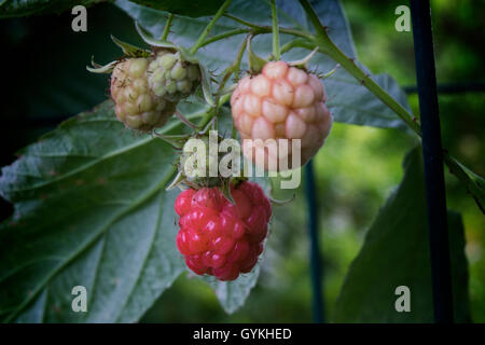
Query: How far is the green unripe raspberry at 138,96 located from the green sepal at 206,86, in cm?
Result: around 1.3 cm
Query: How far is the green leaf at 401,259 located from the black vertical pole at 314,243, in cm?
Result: around 2.8 cm
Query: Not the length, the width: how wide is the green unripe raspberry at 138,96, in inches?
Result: around 0.5 in
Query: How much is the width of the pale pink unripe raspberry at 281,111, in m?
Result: around 0.018 m
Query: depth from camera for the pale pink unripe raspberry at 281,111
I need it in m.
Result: around 0.145 m
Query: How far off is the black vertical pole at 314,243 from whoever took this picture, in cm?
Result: around 24.0 cm
